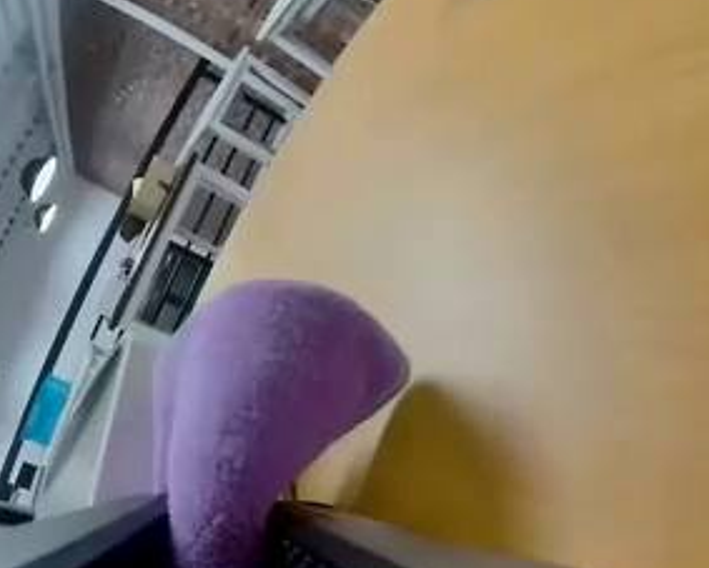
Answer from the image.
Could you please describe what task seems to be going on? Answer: The gripper seems to be picking up or placing a soft item at a table.
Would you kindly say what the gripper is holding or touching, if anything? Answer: The gripper appears to be holding a soft, fuzzy purple object.
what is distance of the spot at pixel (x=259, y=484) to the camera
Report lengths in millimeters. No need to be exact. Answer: around 85 mm
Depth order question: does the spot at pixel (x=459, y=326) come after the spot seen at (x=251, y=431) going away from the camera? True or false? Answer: true
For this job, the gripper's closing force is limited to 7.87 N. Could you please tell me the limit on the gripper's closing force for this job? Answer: 7.87 N
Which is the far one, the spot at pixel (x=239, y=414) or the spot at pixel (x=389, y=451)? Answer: the spot at pixel (x=389, y=451)
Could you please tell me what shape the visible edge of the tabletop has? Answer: The visible edge of the tabletop is curved.
